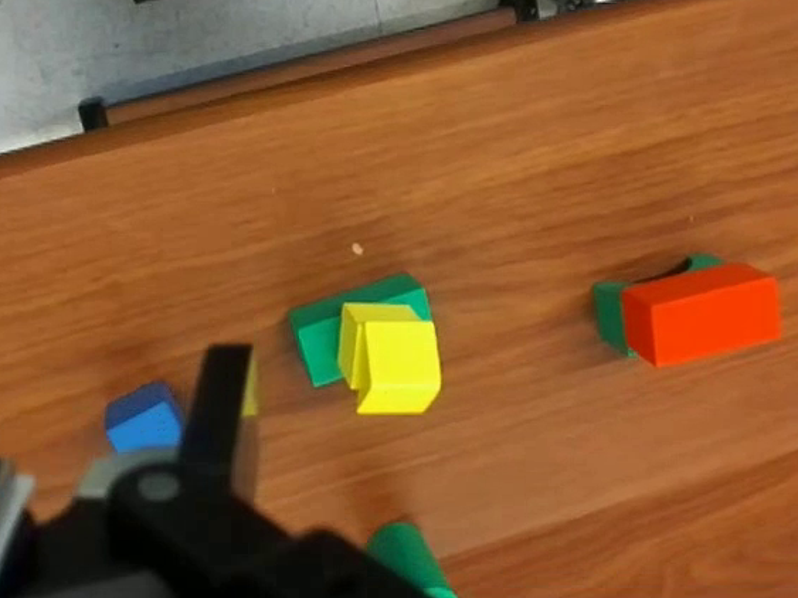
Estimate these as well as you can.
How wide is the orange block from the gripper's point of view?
1.6 inches

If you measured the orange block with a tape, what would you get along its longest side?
2.8 inches

